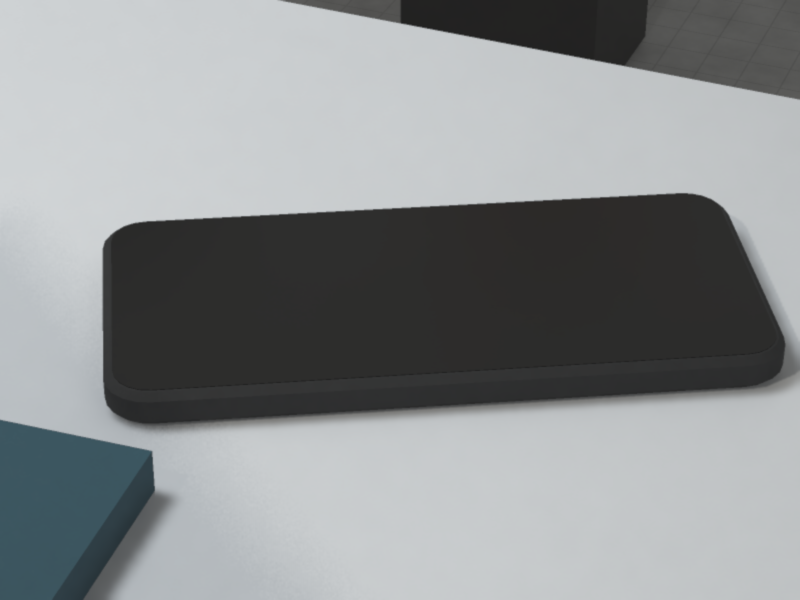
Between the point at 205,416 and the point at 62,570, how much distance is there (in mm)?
61

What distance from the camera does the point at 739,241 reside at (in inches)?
19.67

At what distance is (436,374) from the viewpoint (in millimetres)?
454

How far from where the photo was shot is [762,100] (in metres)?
0.57

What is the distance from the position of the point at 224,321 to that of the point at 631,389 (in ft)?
0.29

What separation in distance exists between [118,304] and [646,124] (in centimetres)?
15.6

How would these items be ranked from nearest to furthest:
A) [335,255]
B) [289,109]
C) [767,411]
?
[767,411] → [335,255] → [289,109]

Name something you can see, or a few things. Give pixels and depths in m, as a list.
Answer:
- phone [430,308]: 0.474 m

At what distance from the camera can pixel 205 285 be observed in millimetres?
481

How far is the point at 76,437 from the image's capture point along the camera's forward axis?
43.3 cm

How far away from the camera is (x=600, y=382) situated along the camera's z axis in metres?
0.46

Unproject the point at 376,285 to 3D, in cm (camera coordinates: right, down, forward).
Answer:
(-0.5, -0.3, 48.2)

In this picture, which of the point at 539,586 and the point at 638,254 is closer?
the point at 539,586

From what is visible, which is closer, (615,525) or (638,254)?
(615,525)

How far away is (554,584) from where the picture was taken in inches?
16.24

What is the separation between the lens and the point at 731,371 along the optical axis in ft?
1.51

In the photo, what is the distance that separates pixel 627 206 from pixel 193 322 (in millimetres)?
108

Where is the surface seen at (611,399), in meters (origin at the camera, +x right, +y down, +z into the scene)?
(0.044, 0.021, 0.461)
